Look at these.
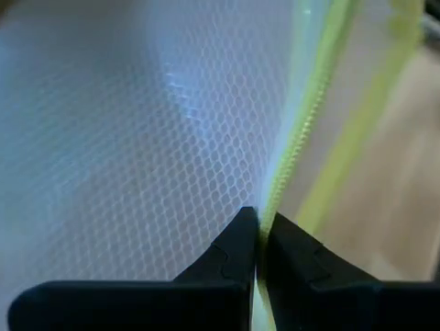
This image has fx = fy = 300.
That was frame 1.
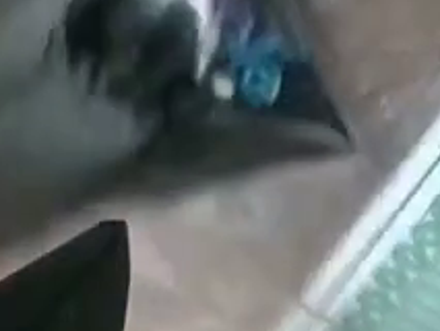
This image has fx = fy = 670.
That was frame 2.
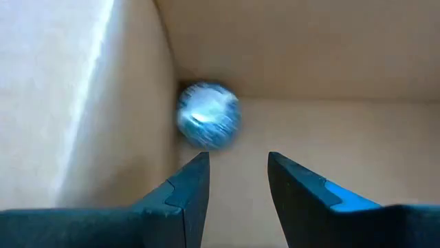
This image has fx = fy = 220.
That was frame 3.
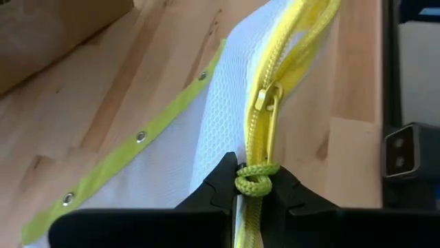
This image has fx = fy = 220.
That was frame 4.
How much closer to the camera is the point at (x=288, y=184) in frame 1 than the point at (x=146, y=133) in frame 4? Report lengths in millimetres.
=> 58
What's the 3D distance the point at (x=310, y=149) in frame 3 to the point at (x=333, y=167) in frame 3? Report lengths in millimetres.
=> 30
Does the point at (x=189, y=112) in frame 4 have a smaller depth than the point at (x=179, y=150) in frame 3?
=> No.
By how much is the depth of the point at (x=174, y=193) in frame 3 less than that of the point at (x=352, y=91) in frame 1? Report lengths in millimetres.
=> 238
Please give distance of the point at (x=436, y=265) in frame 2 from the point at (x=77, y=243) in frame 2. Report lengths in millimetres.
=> 58
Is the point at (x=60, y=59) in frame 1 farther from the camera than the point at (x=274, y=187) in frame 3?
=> Yes.
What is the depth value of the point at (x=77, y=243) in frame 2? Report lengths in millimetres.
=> 96
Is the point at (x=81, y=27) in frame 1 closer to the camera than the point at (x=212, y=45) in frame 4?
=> Yes.
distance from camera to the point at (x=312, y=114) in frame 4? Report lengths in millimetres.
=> 265
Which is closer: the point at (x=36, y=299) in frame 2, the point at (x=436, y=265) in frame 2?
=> point at (x=36, y=299) in frame 2
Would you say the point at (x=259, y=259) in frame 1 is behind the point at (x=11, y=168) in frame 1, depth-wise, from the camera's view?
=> No.
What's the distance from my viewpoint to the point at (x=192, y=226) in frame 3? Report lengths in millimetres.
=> 65
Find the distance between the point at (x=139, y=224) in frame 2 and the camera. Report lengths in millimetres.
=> 128
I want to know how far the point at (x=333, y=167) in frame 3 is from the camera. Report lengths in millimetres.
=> 235
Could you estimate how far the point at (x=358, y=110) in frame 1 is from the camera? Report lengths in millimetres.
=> 293
